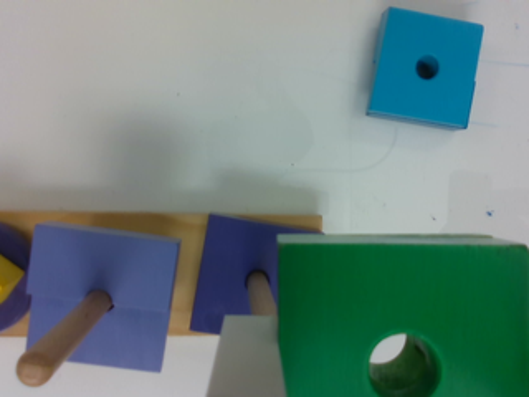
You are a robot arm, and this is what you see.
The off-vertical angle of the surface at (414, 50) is 87°.
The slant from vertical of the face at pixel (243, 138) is 90°.
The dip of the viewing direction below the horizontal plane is 85°.
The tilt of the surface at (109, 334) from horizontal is 9°.
